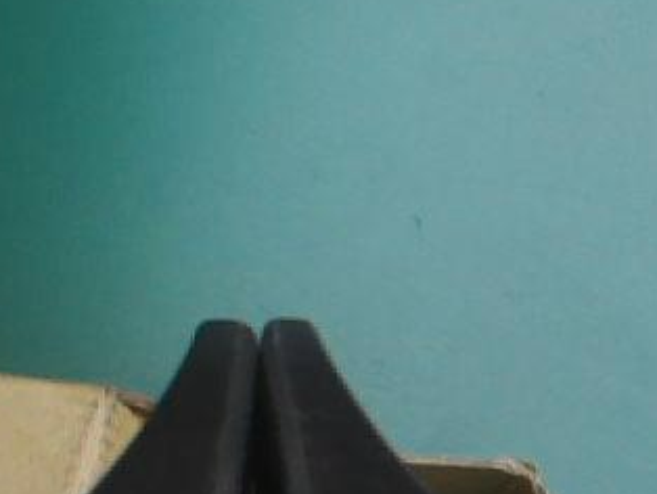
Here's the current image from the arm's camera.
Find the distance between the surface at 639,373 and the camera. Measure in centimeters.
The camera is 45.3 centimeters from the surface at 639,373.
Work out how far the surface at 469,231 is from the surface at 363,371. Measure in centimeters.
~8.0 centimeters
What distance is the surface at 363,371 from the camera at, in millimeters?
The camera is 451 millimeters from the surface at 363,371.
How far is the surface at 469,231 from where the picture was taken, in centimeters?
About 47.2 centimeters from the camera.
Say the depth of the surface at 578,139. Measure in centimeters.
Estimated at 48.8 centimeters.
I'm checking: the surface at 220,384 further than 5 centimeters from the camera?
yep
